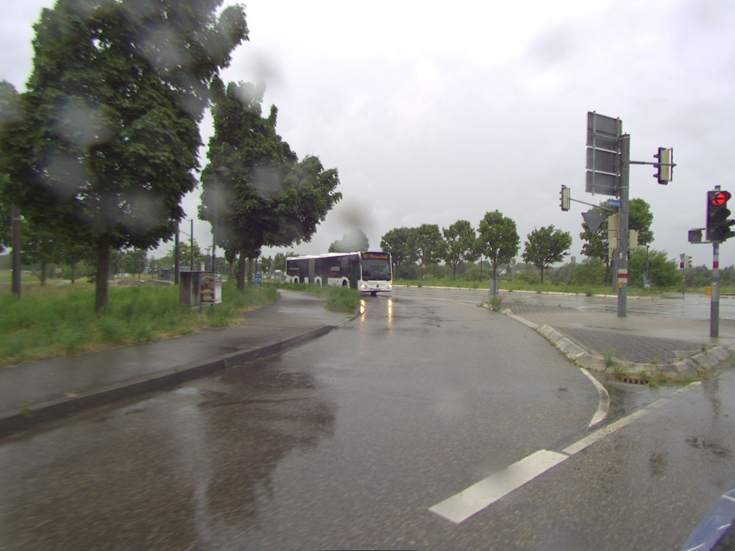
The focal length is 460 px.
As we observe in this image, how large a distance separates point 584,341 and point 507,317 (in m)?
6.23

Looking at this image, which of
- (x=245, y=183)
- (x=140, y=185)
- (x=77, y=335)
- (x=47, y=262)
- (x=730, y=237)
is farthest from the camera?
(x=47, y=262)

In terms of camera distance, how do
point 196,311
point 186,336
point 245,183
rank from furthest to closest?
point 245,183 > point 196,311 > point 186,336

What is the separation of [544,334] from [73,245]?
11260 millimetres

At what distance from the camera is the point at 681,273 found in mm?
51651

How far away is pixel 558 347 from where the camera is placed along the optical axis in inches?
354

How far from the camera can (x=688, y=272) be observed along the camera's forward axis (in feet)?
168

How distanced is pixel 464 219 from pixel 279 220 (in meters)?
53.3

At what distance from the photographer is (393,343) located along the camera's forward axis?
9.71 meters

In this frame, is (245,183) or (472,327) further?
(245,183)

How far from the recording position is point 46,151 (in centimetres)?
913

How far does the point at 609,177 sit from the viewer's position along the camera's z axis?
15.6 metres

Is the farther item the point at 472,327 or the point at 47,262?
the point at 47,262

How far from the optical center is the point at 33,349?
6789 millimetres

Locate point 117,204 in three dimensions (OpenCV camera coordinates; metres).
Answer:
(-5.53, -1.51, 10.11)

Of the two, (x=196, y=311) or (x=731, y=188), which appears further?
(x=196, y=311)

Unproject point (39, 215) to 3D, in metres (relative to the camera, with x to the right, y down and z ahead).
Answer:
(-7.12, -1.27, 9.92)

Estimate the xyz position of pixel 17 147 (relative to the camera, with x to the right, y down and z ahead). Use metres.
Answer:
(-7.01, -2.47, 9.16)

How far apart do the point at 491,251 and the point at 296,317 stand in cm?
4952

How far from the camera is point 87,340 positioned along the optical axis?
7522 millimetres

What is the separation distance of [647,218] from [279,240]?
40.5m

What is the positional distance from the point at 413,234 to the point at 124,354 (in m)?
72.1

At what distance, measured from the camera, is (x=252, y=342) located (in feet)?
28.7
